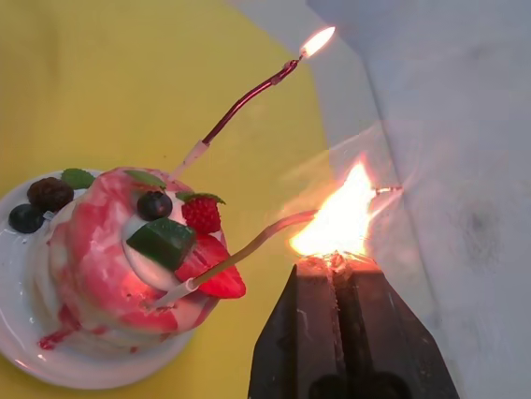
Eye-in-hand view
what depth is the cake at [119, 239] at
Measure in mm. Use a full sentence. The range from the camera to the cake at [119, 239] is 154 mm.
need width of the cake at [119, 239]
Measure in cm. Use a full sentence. The cake at [119, 239] is roughly 9 cm across.
